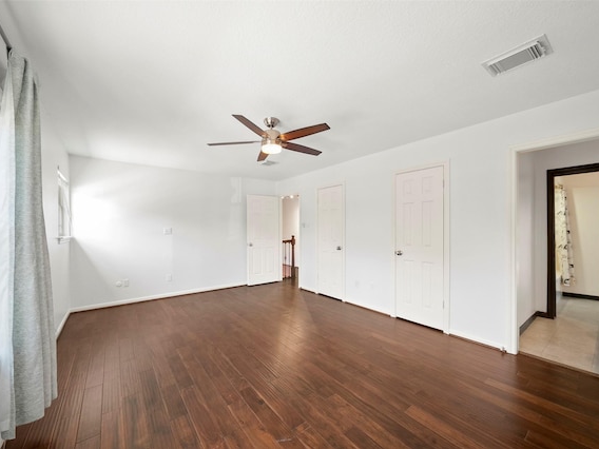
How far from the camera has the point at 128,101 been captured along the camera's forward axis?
2.20 meters

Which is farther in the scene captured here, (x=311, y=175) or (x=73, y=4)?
(x=311, y=175)

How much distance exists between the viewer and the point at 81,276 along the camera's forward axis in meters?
3.77

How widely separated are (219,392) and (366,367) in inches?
52.7

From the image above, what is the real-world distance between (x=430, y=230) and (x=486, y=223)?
59cm

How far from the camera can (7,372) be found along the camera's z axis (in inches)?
49.9

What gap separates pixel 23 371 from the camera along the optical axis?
1.35 m

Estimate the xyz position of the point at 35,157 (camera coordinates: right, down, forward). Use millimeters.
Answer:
(-1660, -421, 1470)

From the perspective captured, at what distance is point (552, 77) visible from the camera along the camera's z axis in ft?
6.66

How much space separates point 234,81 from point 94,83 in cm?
114

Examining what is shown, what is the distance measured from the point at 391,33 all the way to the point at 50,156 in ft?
11.4

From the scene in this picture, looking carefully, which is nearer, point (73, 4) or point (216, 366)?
point (73, 4)

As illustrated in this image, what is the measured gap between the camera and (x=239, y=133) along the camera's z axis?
294 centimetres

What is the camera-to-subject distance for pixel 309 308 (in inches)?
160

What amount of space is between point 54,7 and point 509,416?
3780 mm

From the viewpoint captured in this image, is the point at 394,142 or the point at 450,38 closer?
the point at 450,38

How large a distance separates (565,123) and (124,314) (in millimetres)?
5797

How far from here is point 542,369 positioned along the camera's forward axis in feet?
7.83

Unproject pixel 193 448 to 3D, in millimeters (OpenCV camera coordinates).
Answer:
(-647, 1357, 1464)

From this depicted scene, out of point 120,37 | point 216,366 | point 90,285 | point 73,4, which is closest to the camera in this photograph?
point 73,4

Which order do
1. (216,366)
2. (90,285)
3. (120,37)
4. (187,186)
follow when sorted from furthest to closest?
(187,186) → (90,285) → (216,366) → (120,37)

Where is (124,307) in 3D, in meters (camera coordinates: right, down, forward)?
(-2.95, 1.39, 4.01)

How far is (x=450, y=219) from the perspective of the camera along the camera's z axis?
3119 mm
